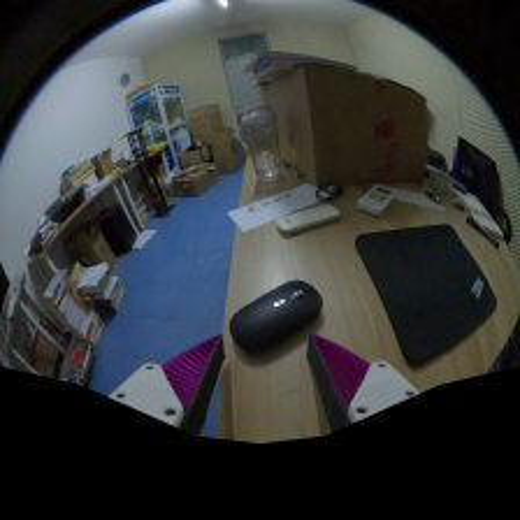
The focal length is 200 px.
What's the dark mouse at column 279, row 312's width?
1) 2.8 cm
2) 4.8 cm
3) 1.7 cm
2
